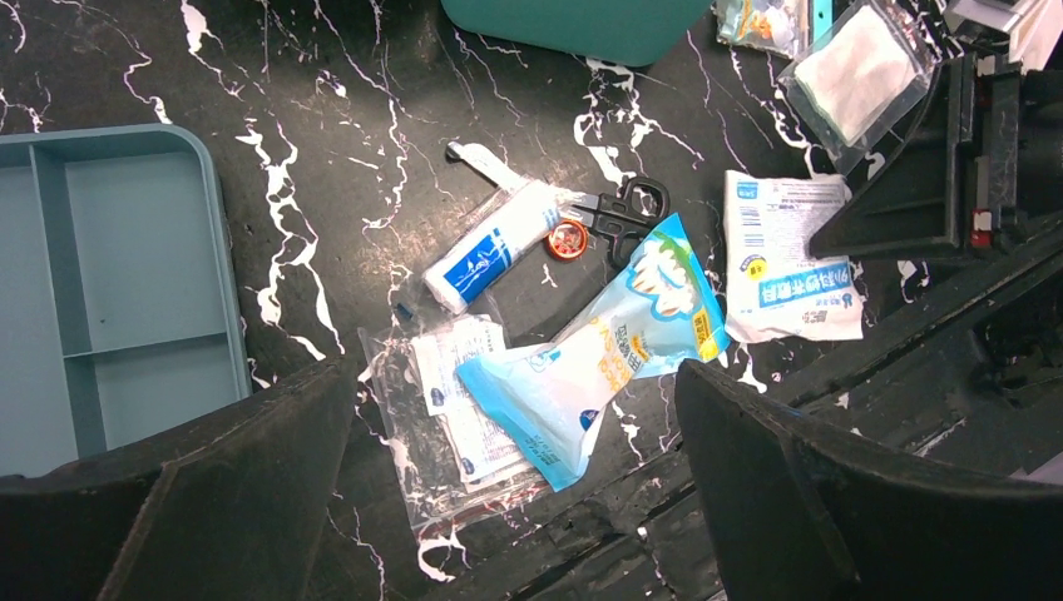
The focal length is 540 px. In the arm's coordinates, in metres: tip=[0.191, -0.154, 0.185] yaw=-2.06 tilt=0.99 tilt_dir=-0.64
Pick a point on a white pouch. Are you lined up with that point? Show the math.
White pouch: at (791, 293)
Going straight down, the gripper lands at: (455, 365)
Gap right in the picture ≈ 0.215 m
Gap up in the picture ≈ 0.045 m
Picture right, in the arm's axes = (cos(yaw), sin(yaw)) = (cos(-2.06), sin(-2.06)) = (-0.470, -0.883)
Picture up, in the arm's axes = (-sin(yaw), cos(yaw)) = (0.883, -0.470)
Move = gap right × picture right + gap up × picture up = 0.215 × (-0.470, -0.883) + 0.045 × (0.883, -0.470) = (-0.061, -0.211) m
Goal = tip + move = (0.191, -0.154) + (-0.061, -0.211) = (0.130, -0.365) m
Distance to move = √((-0.061)² + (-0.211)²) = 0.220 m
Lined up (within 0.02 m)? 0.220 ≥ 0.02, so no
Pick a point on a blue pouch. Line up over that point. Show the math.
Blue pouch: at (544, 387)
Going straight down, the gripper lands at: (455, 365)
Gap right in the picture ≈ 0.045 m
Gap up in the picture ≈ -0.012 m
Picture right, in the arm's axes = (cos(yaw), sin(yaw)) = (cos(-2.06), sin(-2.06)) = (-0.470, -0.883)
Picture up, in the arm's axes = (-sin(yaw), cos(yaw)) = (0.883, -0.470)
Move = gap right × picture right + gap up × picture up = 0.045 × (-0.470, -0.883) + (-0.012) × (0.883, -0.470) = (-0.032, -0.034) m
Goal = tip + move = (0.191, -0.154) + (-0.032, -0.034) = (0.159, -0.188) m
Distance to move = √((-0.032)² + (-0.034)²) = 0.047 m
Lined up before moving (within 0.02 m)? 0.047 ≥ 0.02, so no
